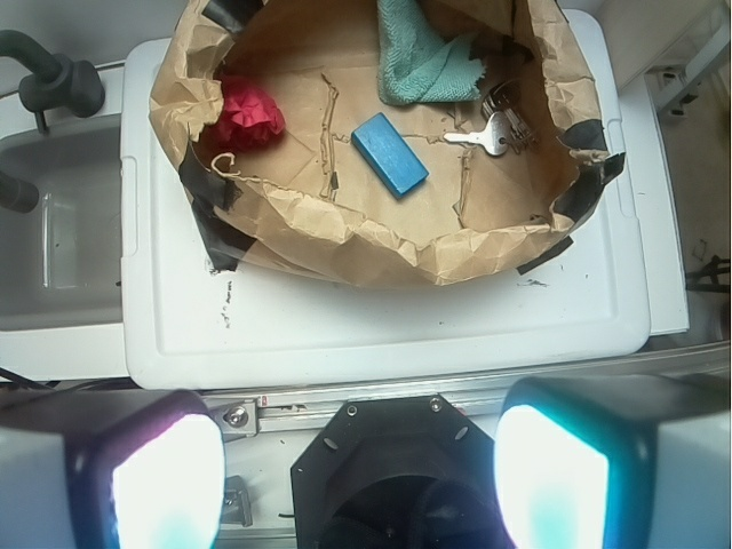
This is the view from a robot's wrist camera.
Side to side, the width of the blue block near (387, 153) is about 3.2 cm.
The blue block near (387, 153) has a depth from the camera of 28.5 cm.
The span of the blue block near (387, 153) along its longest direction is 6.2 cm.
